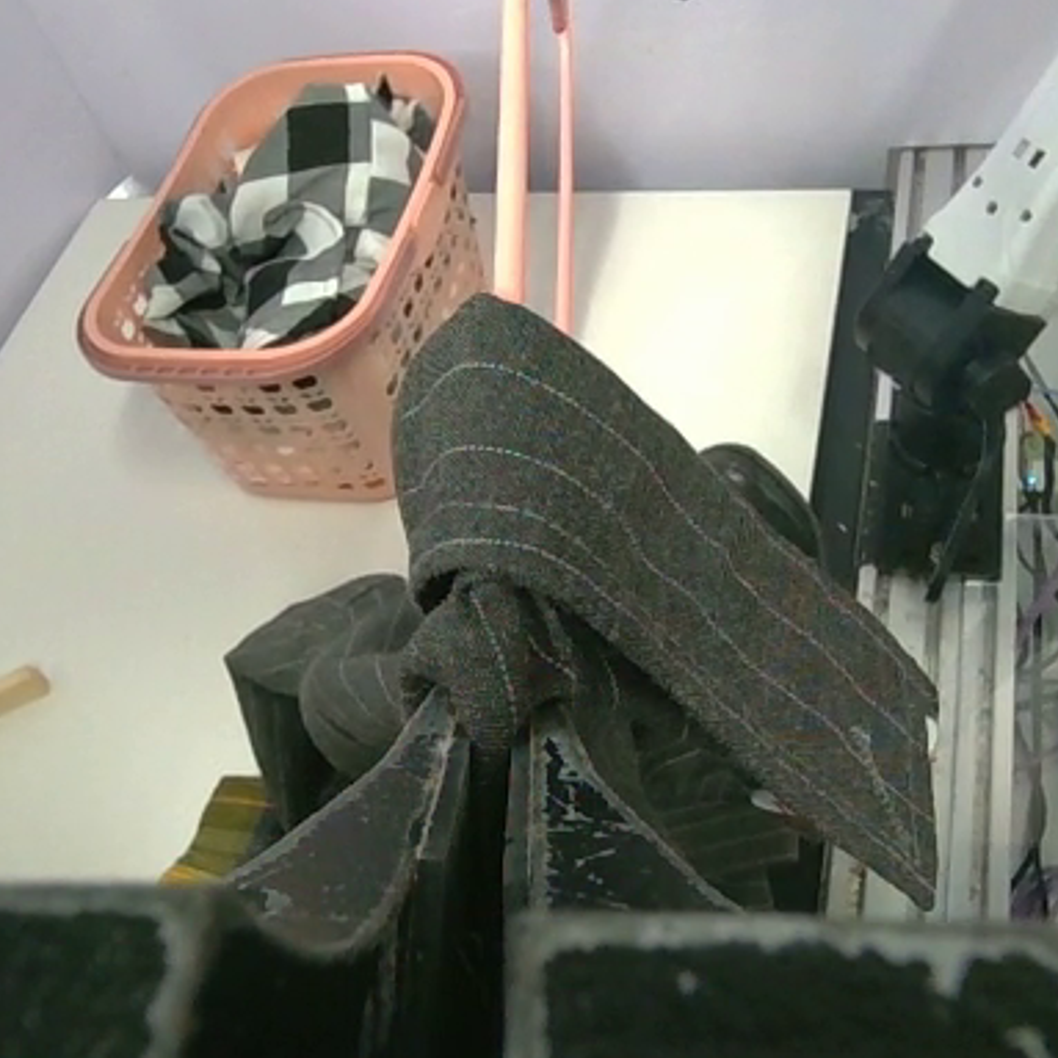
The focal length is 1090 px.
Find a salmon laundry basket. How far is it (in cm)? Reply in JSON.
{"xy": [296, 415], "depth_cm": 65.5}
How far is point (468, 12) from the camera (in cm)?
81.9
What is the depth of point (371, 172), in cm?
67.9
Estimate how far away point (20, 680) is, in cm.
71.5
